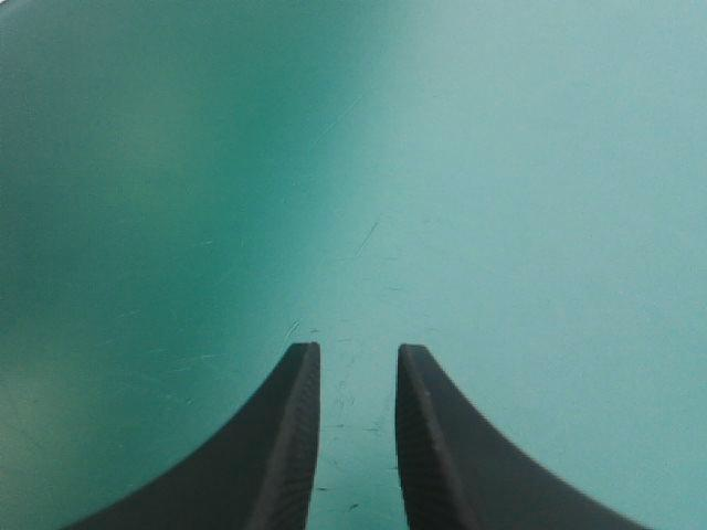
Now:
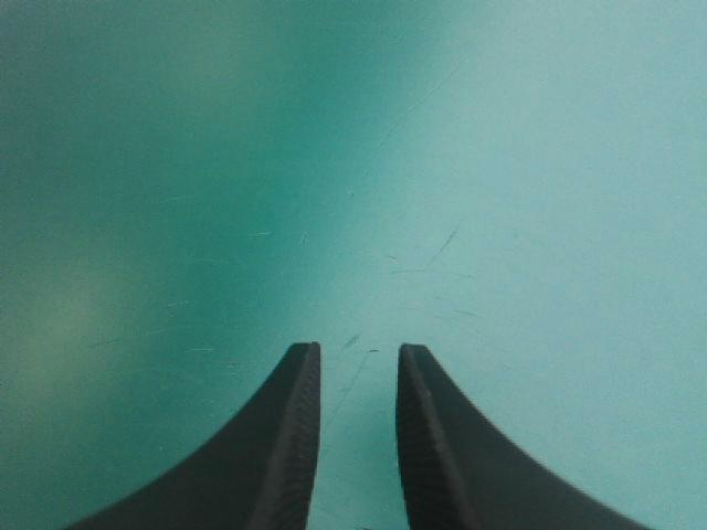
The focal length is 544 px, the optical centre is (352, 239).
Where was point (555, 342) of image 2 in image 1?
[469, 302]
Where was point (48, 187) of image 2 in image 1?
out of view
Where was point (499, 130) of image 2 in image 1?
[402, 136]
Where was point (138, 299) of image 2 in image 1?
[90, 313]
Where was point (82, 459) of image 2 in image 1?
[44, 467]
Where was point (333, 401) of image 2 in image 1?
hidden
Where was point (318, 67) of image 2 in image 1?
[242, 100]
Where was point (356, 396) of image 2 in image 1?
hidden
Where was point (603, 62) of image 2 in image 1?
[480, 75]
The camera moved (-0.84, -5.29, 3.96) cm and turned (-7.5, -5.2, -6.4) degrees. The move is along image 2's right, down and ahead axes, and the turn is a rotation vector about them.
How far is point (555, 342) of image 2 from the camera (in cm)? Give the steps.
Same point in image 1: (469, 302)
Lens distortion: small
With the camera's turn undone = (469, 302) rotated by (7.5, 5.2, 6.4) degrees = (517, 247)
Disparity in y = 247 - 342 = -95 px
Pixels from centre = 247 - 239 = 8 px
Depth = (focal length * move down - pixels from centre * move ahead) / disparity = (544 * (-5.29) - 8 * 3.96) / (-95) = (-2877.76 - 31.68) / (-95) = -2909.44 / (-95) = 30.6 cm
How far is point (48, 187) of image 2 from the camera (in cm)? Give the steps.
Same point in image 1: out of view, so can't triangulate
Estimated depth ≈ 35.3 cm
